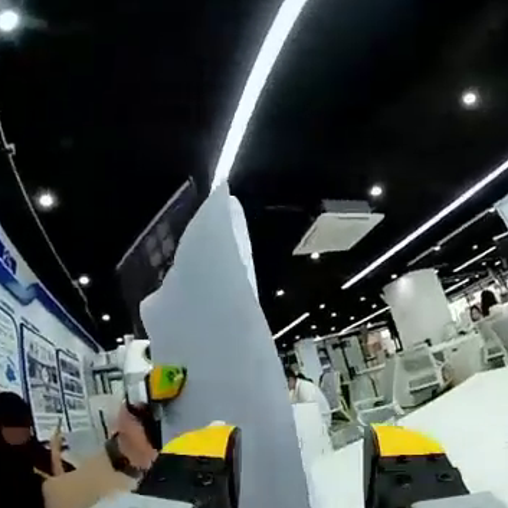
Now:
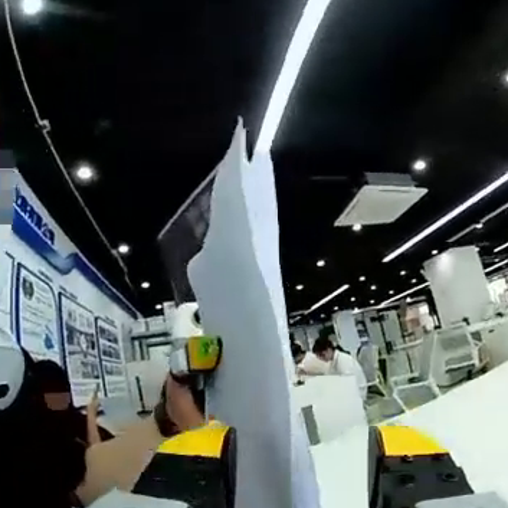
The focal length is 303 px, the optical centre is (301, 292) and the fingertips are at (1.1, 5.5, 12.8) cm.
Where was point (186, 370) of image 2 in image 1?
[146, 401]
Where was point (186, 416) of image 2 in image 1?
[139, 446]
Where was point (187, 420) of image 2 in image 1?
[141, 450]
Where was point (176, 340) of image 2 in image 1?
[128, 375]
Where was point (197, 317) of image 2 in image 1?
[148, 353]
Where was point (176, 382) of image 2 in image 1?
[132, 415]
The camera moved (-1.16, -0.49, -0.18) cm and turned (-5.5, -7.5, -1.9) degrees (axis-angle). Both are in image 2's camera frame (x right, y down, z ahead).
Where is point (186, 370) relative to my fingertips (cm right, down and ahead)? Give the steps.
In image 1: (146, 401)
Lens distortion: too large to triangulate
Depth by eye: about 25.9 cm
Right of the camera: about -10.6 cm
Down from the camera: about 7.3 cm
Offset = (right, down, depth) - fingertips = (-10.6, 7.3, 25.9) - (1.1, 5.5, 12.8) = (-11.7, 1.8, 13.1) cm
Would the fingertips close on that exact spot? no
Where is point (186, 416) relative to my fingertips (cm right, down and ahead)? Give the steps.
In image 1: (139, 446)
Lens distortion: too large to triangulate
Depth by eye: about 32.7 cm
Right of the camera: about -14.0 cm
Down from the camera: about 15.1 cm
Offset = (right, down, depth) - fingertips = (-14.0, 15.1, 32.7) - (1.1, 5.5, 12.8) = (-15.1, 9.6, 19.9) cm
Would the fingertips close on that exact spot? no
